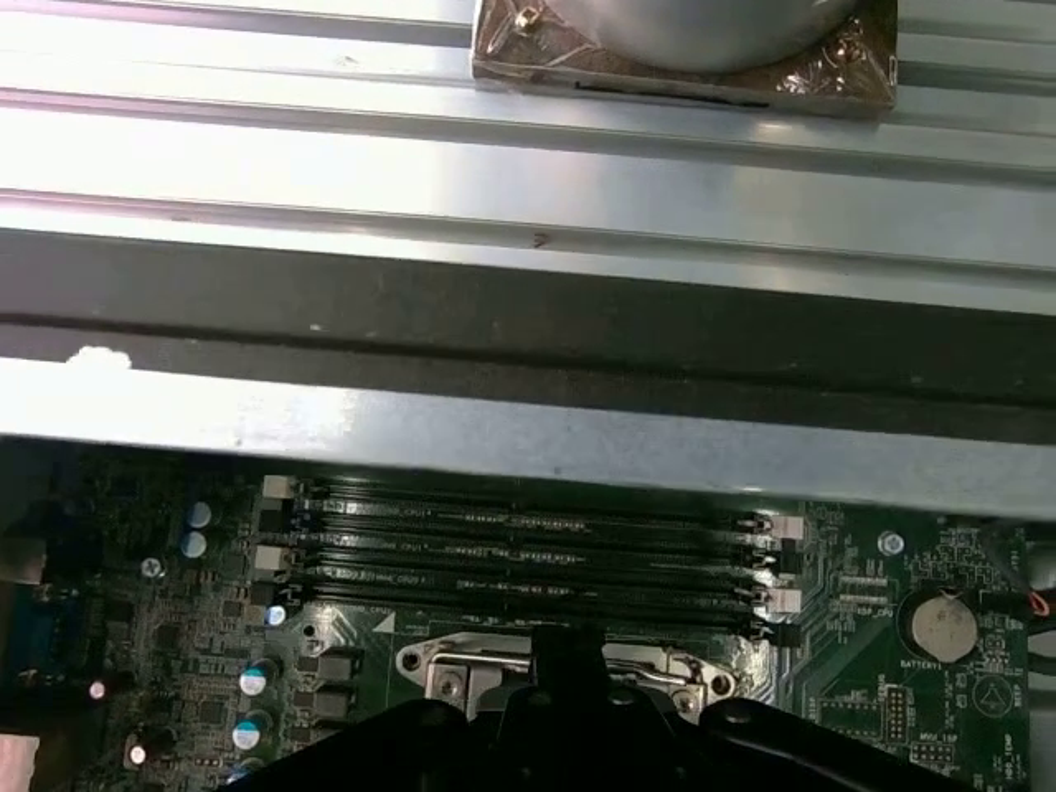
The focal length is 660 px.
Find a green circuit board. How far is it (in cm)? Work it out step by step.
Location: (188, 627)
Edges: (86, 621), (1018, 621)
Apparent span = 1018 - 86 = 932 px
Actual span: about 28.7 cm
Distance from the camera = focal length * actual span / apparent span = 660 * 28.7 / 932 = 20.3 cm
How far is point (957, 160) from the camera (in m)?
0.25
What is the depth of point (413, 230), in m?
0.24
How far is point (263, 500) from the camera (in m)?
0.19
